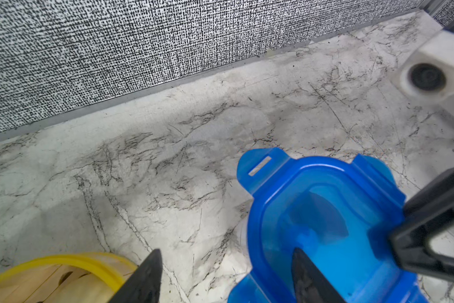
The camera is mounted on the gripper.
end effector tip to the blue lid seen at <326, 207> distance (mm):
63
